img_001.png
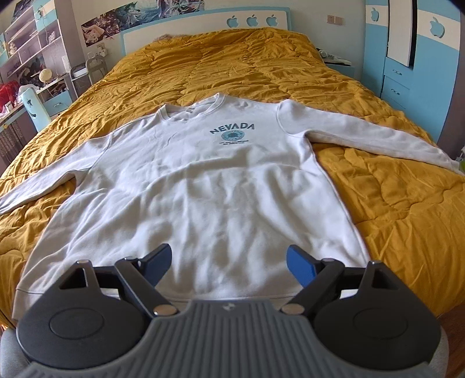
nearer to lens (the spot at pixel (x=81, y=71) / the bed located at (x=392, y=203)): The bed located at (x=392, y=203)
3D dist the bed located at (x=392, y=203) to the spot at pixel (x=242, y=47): 59.8 inches
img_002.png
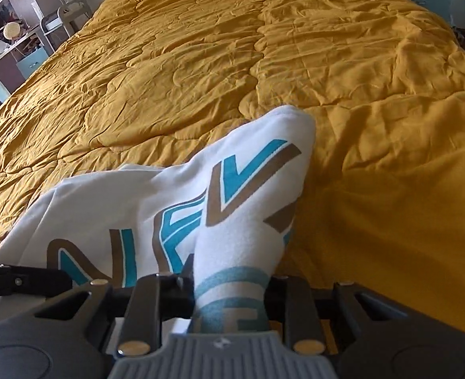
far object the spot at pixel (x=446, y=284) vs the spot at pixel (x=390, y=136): The spot at pixel (x=390, y=136)
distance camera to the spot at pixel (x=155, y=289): 3.3 inches
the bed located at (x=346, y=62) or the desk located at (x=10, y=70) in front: The bed
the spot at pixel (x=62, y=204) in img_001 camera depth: 13.0 inches
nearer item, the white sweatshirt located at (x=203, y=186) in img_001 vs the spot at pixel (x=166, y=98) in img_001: The white sweatshirt located at (x=203, y=186) in img_001
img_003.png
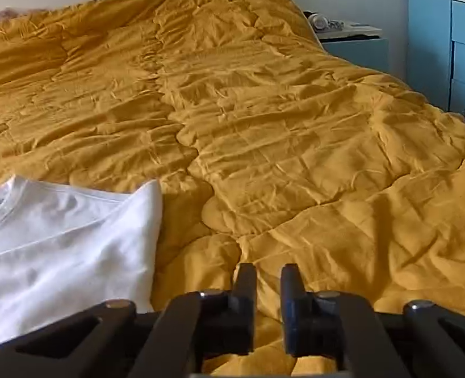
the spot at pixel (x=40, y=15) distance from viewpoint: 55.3 inches
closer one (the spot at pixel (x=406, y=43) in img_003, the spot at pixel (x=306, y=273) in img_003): The spot at pixel (x=306, y=273) in img_003
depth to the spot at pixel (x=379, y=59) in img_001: 53.3 inches
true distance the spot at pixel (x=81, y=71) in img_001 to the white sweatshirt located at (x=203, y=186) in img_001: 75.2 inches
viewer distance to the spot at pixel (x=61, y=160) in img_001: 19.2 inches
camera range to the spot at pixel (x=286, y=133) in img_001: 16.8 inches
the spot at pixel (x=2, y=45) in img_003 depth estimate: 52.0 inches
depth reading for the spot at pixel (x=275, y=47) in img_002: 20.1 inches
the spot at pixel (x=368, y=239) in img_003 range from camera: 12.8 inches
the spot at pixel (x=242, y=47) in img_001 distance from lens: 51.6 inches
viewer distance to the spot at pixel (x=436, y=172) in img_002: 8.8 inches
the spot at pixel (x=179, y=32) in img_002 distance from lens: 31.9 inches
